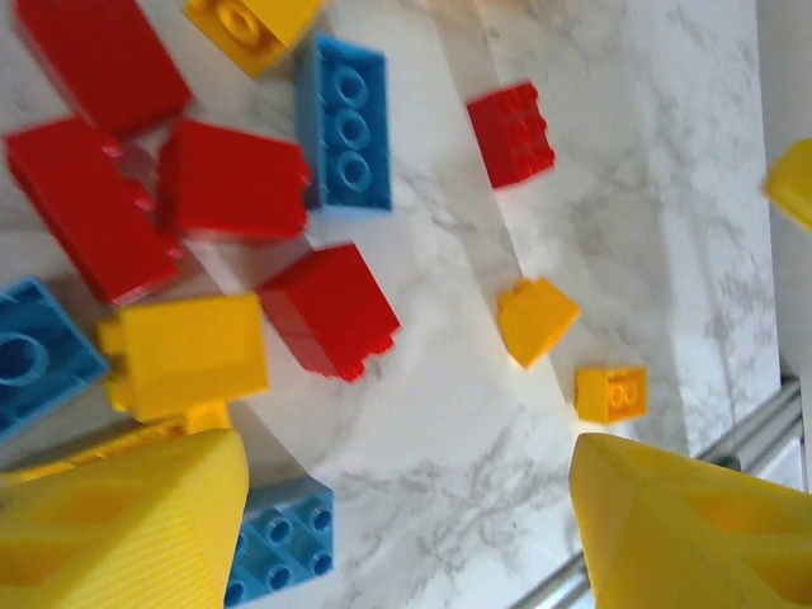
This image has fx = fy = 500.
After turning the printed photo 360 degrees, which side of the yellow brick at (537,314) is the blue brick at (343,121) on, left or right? Left
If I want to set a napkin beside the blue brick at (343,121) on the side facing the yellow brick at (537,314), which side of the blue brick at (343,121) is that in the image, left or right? Right
